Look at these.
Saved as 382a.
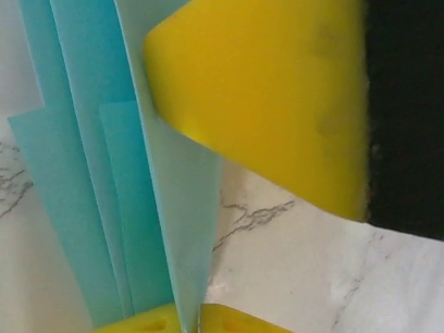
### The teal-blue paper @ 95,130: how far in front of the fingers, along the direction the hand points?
0.8 cm

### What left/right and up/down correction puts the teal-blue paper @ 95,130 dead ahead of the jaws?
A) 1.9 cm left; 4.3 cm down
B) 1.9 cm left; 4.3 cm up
B) 1.9 cm left; 4.3 cm up

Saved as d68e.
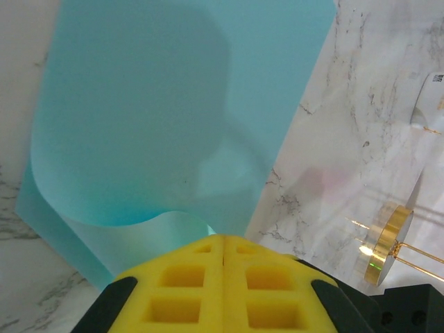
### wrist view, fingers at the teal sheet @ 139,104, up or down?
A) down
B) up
B) up

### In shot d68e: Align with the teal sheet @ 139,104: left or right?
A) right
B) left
B) left

